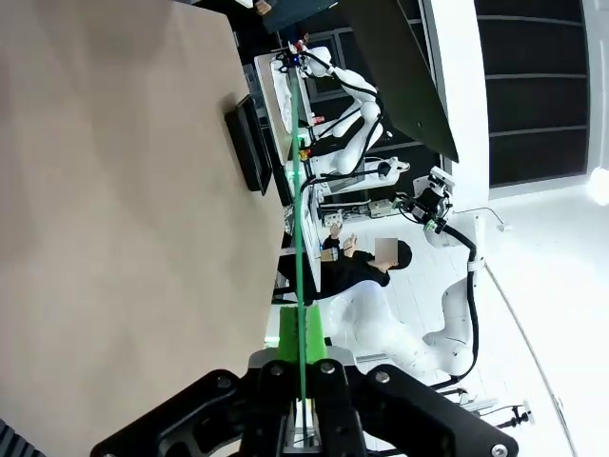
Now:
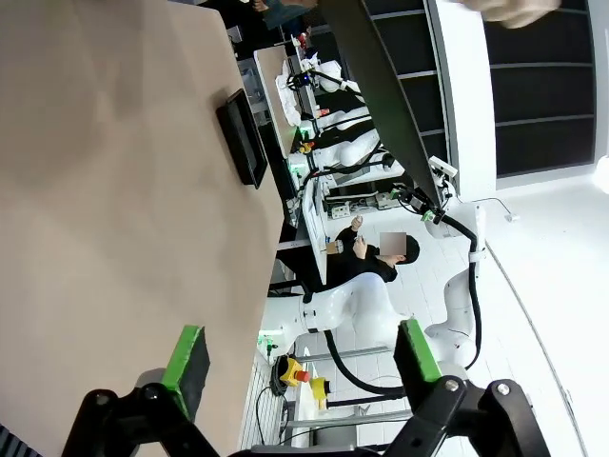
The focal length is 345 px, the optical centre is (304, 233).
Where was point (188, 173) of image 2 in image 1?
[200, 178]
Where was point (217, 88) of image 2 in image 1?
[226, 92]
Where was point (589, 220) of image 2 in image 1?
[581, 230]
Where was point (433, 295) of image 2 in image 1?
[424, 302]
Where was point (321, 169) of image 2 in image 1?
[317, 177]
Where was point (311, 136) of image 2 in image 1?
[307, 144]
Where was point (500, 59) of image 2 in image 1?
[495, 69]
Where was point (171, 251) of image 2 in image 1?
[185, 257]
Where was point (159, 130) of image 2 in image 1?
[173, 134]
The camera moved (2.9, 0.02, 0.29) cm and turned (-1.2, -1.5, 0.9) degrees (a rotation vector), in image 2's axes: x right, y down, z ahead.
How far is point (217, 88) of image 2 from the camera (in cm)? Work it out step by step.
Match in image 1: (226, 92)
Lens distortion: too large to triangulate
Depth by eye ≈ 62.0 cm
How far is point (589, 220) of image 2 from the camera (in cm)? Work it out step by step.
Match in image 1: (581, 230)
Lens distortion: too large to triangulate
Depth by eye ≈ 380.6 cm
